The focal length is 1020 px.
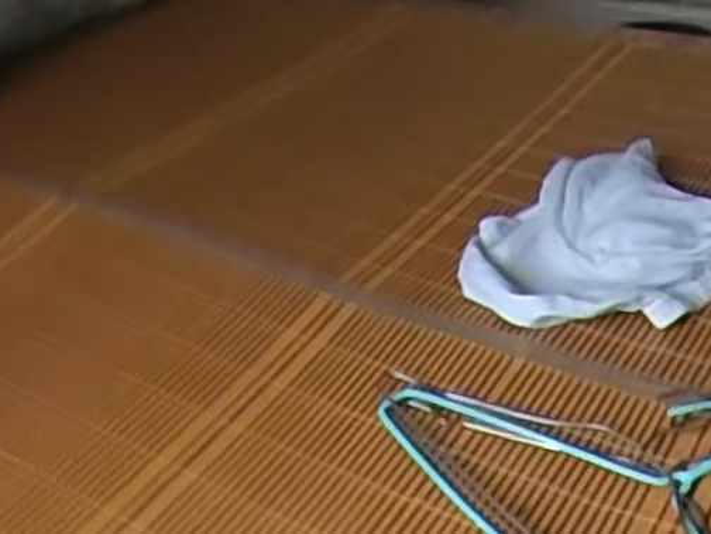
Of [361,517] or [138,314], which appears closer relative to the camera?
[361,517]

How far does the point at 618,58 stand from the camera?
48.49 inches

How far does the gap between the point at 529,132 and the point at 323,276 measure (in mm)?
328

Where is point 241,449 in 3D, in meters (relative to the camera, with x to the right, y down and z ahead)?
(-0.086, 0.138, 0.774)

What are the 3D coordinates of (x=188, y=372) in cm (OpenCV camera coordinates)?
(-13.8, 8.7, 84.5)

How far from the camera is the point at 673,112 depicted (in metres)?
1.114

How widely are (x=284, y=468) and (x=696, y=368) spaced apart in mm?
326

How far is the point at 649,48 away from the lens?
126.4 centimetres

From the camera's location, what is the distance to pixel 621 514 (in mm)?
691

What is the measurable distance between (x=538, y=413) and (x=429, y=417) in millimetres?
82

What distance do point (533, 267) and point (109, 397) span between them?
1.237 feet

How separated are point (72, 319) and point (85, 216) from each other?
148mm

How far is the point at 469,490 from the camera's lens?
0.715 meters

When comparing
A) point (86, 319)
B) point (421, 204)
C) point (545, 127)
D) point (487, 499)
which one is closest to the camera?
point (487, 499)

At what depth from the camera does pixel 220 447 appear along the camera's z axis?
0.779 m

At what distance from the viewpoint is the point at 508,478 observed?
0.726 m

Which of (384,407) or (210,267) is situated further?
(210,267)

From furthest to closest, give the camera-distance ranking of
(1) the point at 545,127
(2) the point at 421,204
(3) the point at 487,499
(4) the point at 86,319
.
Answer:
(1) the point at 545,127 → (2) the point at 421,204 → (4) the point at 86,319 → (3) the point at 487,499

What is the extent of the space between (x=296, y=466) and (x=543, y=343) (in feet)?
0.748

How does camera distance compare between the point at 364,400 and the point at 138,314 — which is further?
the point at 138,314

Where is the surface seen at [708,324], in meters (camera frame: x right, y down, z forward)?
(0.292, 0.047, 0.830)

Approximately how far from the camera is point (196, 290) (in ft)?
3.008

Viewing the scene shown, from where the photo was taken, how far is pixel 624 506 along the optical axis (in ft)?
2.284
